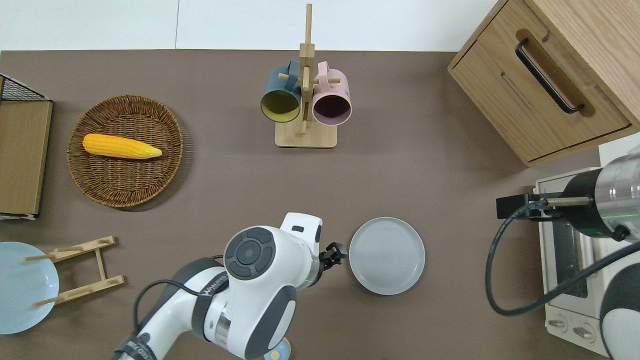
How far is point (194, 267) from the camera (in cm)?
48.8
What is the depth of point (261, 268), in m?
0.418
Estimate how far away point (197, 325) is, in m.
0.453
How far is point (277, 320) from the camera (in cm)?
44.4
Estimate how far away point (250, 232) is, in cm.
44.0
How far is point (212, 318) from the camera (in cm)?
44.3
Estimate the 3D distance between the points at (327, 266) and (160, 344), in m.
0.321
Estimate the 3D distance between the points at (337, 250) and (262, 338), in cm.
26.7
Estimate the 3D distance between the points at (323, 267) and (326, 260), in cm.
2.0
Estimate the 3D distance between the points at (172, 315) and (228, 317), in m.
0.085
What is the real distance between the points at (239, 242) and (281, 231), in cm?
6.2
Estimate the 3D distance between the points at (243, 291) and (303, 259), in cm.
11.9
